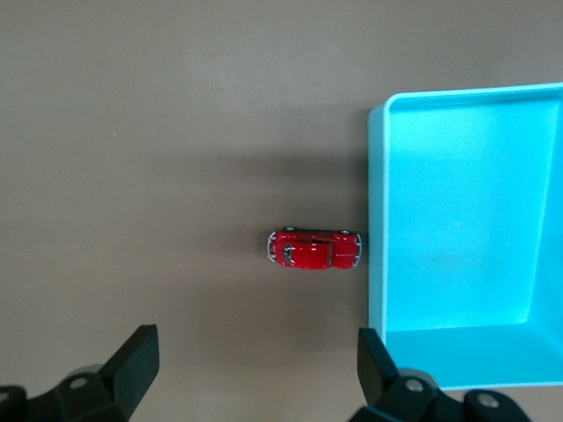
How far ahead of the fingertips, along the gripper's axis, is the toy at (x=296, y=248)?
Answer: 24 cm.
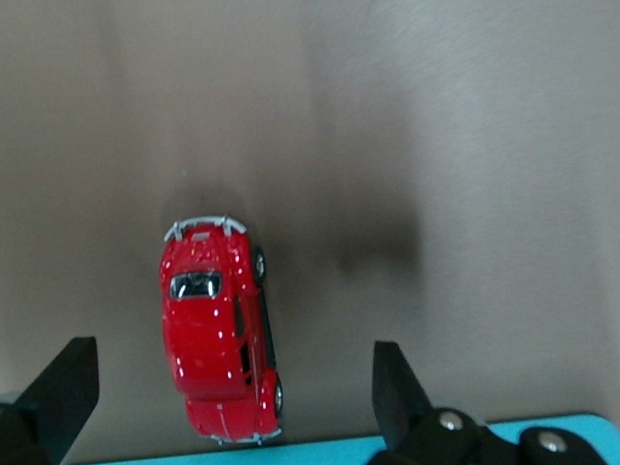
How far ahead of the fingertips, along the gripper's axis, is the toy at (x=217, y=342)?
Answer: 3 cm.
